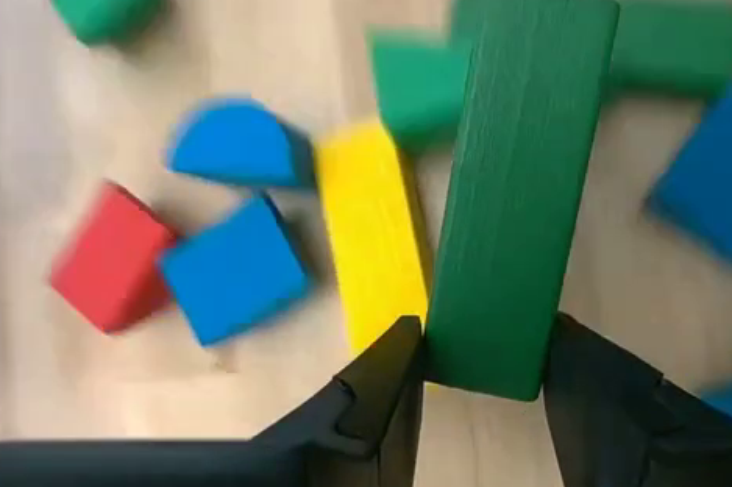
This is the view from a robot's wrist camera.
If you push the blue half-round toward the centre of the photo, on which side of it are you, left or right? left
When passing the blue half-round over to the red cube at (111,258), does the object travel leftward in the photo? yes
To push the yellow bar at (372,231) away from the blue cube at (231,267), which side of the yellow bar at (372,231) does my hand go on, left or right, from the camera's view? left
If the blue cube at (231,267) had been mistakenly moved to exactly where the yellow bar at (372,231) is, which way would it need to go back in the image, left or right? left
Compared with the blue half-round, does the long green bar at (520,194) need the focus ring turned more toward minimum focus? yes
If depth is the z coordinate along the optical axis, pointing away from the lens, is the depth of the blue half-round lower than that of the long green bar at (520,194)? no
